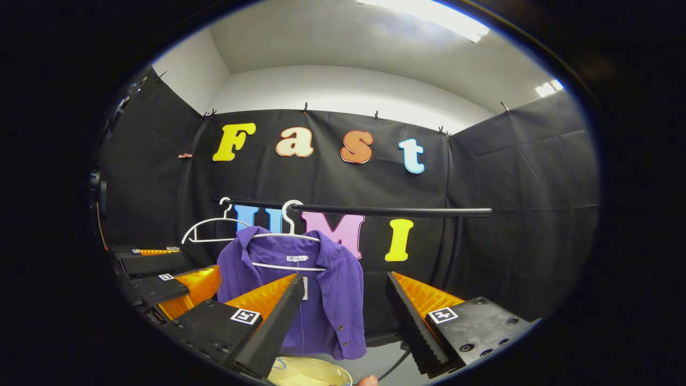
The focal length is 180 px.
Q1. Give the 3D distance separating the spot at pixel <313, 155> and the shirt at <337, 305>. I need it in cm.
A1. 85.9 cm

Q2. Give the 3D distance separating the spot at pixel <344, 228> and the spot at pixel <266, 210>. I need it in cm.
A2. 45.5 cm

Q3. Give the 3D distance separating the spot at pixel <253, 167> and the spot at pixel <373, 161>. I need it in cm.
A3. 72.3 cm

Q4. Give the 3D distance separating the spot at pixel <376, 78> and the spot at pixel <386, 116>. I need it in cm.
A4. 76.5 cm

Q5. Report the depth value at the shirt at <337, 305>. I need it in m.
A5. 0.383 m

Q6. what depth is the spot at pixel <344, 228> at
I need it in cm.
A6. 95.1 cm

